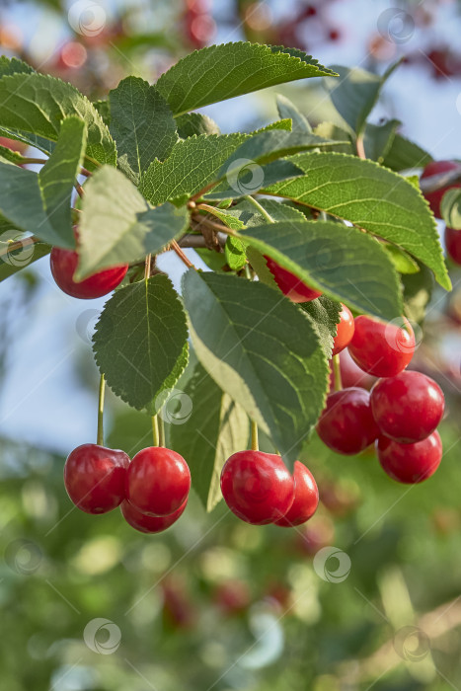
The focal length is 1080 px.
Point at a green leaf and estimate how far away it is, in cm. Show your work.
Position in the image: (259, 354)
Endpoints: (192, 269), (310, 429)
Apparent span = √((310 - 192)² + (429 - 269)²) = 199 px
Actual span ≈ 4.8 cm
Distance from the camera = focal length × actual span / apparent span = 1080 × 4.8 / 199 = 26.1 cm
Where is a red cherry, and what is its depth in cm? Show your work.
Position in the image: (88, 284)
Endpoints: (50, 265), (115, 286)
Apparent span = √((115 - 50)² + (286 - 265)²) = 68 px
Actual span ≈ 1.8 cm
Distance from the camera = focal length × actual span / apparent span = 1080 × 1.8 / 68 = 28.6 cm
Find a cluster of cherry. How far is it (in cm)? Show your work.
Position in the image: (388, 399)
Endpoints: (268, 257), (425, 478)
Apparent span = √((425 - 268)² + (478 - 257)²) = 271 px
Actual span ≈ 8.5 cm
Distance from the camera = focal length × actual span / apparent span = 1080 × 8.5 / 271 = 33.9 cm
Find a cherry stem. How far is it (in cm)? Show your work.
Position in the image: (101, 413)
Endpoints: (99, 445), (102, 374)
Apparent span = √((102 - 99)² + (445 - 374)²) = 71 px
Actual span ≈ 2.2 cm
Distance from the camera = focal length × actual span / apparent span = 1080 × 2.2 / 71 = 33.5 cm
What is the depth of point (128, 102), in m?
0.315
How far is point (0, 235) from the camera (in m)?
0.300
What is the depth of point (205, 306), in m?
0.267
